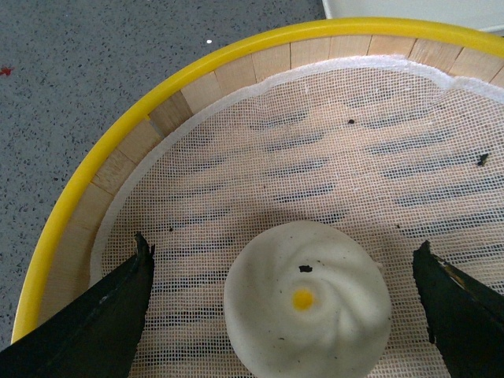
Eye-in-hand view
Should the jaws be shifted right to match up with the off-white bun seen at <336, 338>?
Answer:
yes
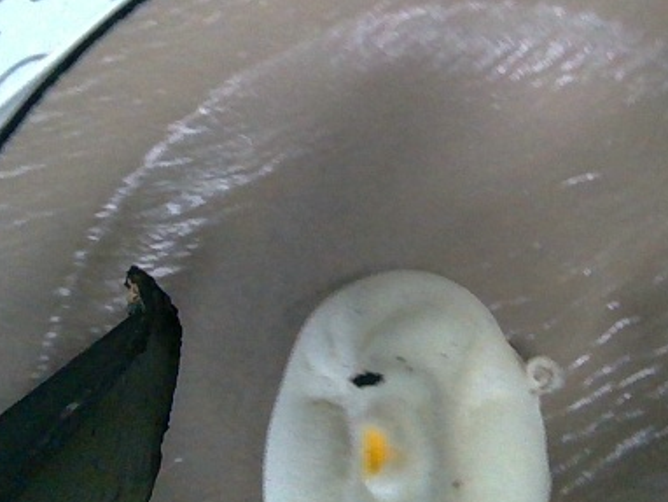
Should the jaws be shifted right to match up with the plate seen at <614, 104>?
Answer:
yes
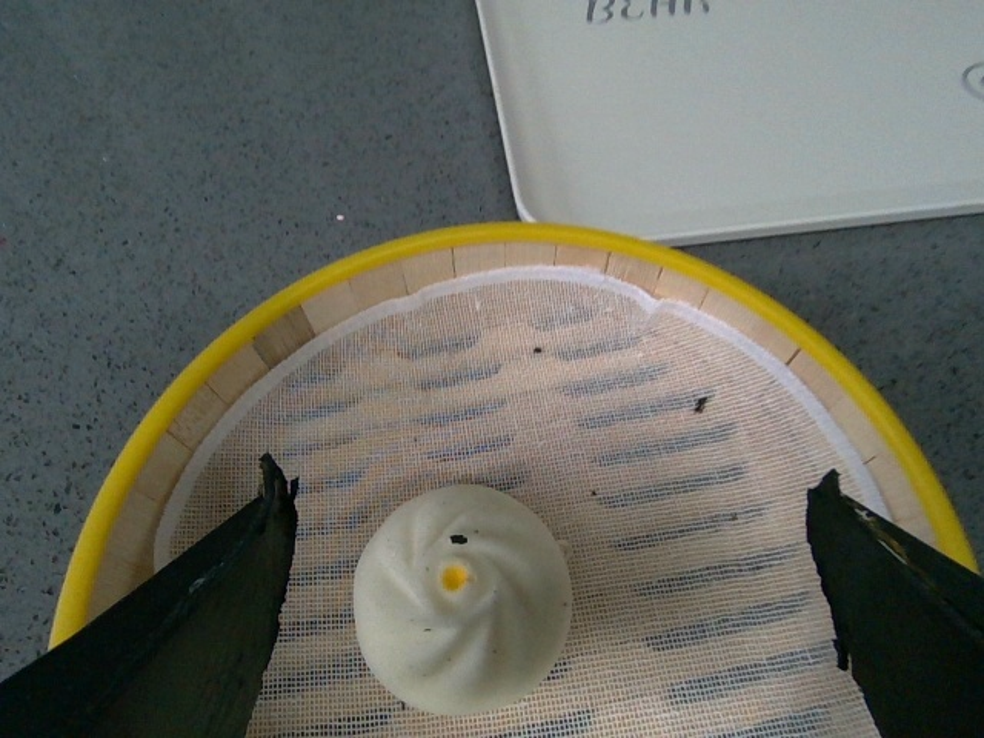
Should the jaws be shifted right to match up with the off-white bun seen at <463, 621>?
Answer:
no
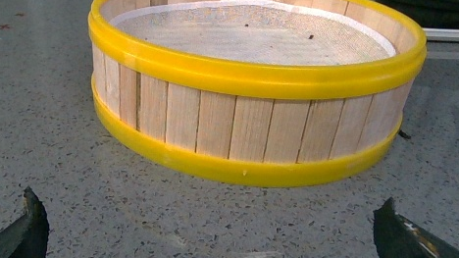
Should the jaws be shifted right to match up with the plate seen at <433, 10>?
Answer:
yes
